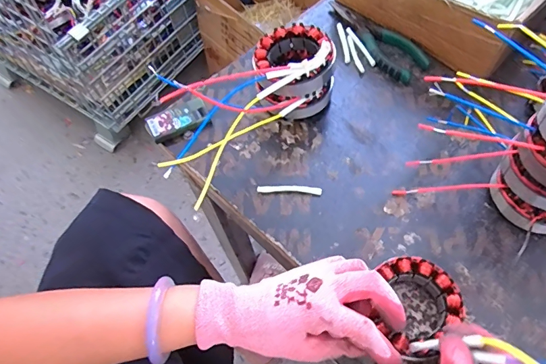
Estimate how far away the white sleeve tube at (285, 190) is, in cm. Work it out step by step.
Edges: (256, 188), (322, 191)
True span across the line of sight ≈ 6.9 cm
Span in the image = √((322 - 256)² + (191 - 188)²) = 66 px
Focal length ≈ 410 px
Distance from the camera = focal length × true span / span in the image = 410 × 6.9 / 66 = 42.9 cm
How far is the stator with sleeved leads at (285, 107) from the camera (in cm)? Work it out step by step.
Edges: (159, 168), (315, 27)
True span across the line of sight ≈ 21.9 cm
Span in the image = √((315 - 159)² + (168 - 27)²) = 210 px
Distance from the camera = focal length × true span / span in the image = 410 × 21.9 / 210 = 42.8 cm
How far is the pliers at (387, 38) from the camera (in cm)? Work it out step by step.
Edges: (332, 3), (428, 69)
True span across the line of sight ≈ 15.0 cm
Span in the image = √((428 - 332)² + (69 - 3)²) = 116 px
Distance from the camera = focal length × true span / span in the image = 410 × 15.0 / 116 = 53.0 cm
